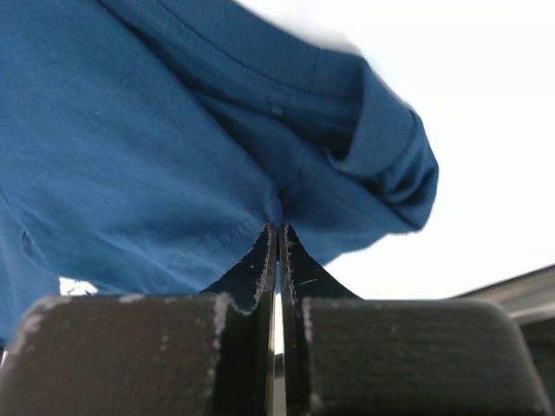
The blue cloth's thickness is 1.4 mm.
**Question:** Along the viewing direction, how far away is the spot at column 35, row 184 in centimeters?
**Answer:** 21.2

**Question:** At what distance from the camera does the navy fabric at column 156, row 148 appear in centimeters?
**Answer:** 17.5

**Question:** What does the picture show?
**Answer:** A dark two-fingered gripper is at a crumpled piece of blue cloth on a white surface.

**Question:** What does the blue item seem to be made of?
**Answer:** It seems to be made of soft fabric.

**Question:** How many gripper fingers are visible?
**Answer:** There are two gripper fingers visible.

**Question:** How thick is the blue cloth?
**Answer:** 1.4 mm

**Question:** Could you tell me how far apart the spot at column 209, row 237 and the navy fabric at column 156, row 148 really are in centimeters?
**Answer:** 5.7

